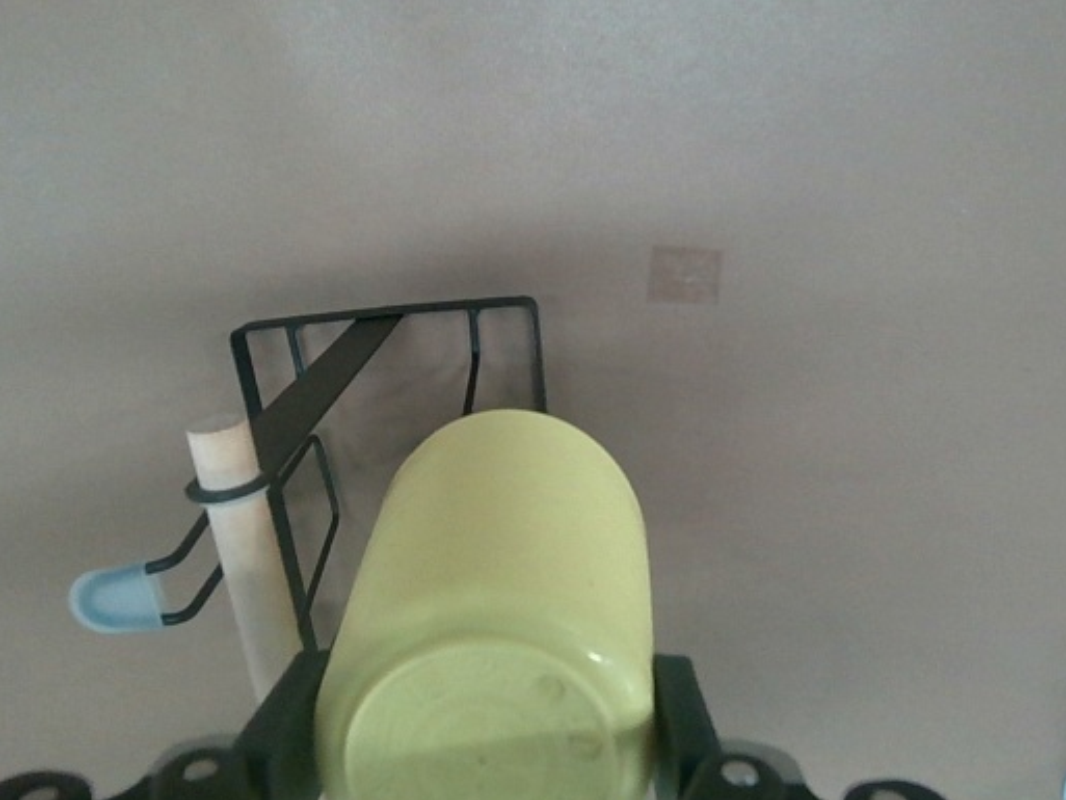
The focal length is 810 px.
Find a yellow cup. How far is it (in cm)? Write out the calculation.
Position in the image: (485, 709)
Opposite edges: (333, 653), (651, 653)
Apparent size = 651 - 333 = 318 px
Physical size: about 5.3 cm
Depth = focal length * physical size / apparent size = 810 * 5.3 / 318 = 13.5 cm
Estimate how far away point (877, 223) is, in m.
0.328
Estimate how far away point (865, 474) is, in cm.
36.4
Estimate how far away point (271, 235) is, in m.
0.336
